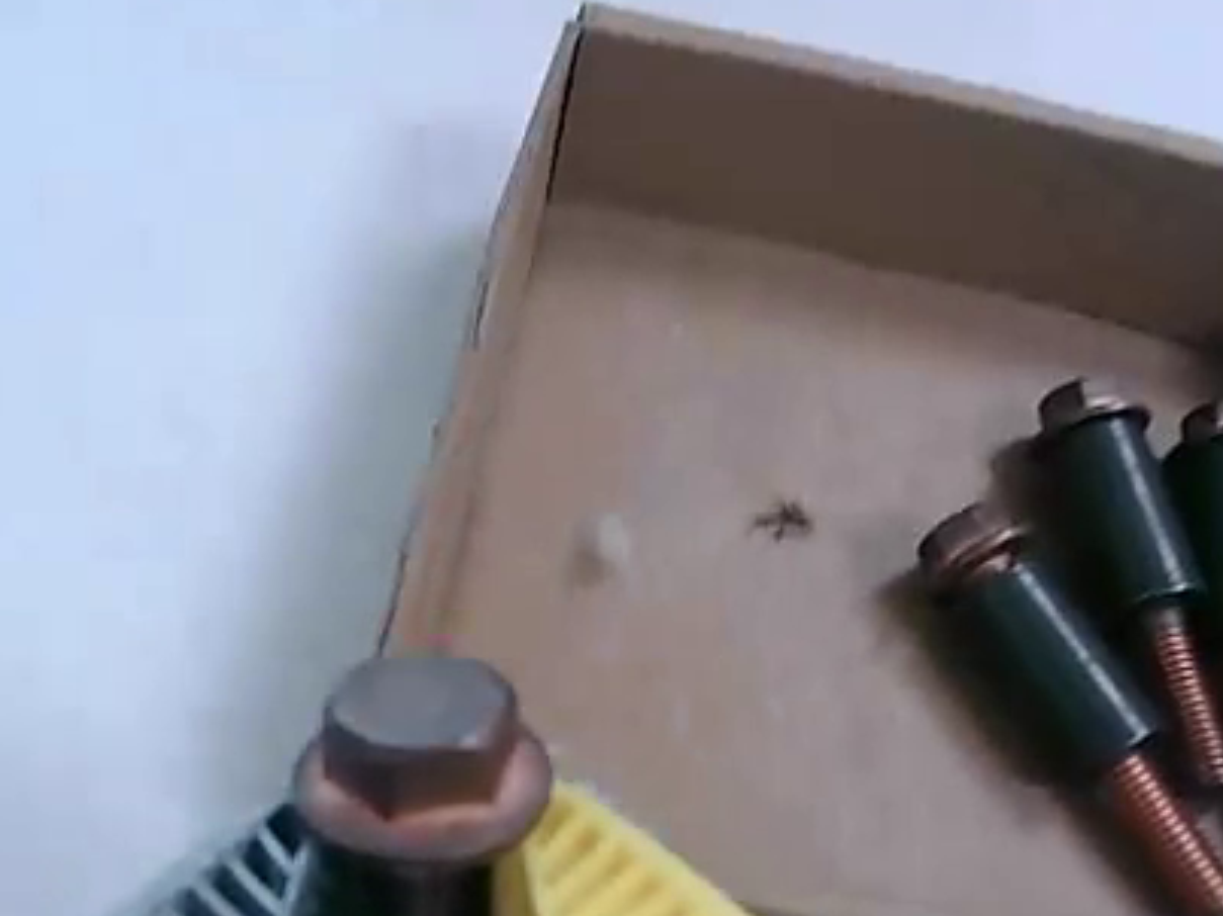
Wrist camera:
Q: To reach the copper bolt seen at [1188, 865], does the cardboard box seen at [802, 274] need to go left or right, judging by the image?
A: right
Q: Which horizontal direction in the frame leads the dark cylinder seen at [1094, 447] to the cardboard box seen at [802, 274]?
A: left
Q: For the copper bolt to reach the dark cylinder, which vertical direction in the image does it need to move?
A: up
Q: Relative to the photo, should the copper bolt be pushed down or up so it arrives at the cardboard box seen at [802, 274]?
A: up
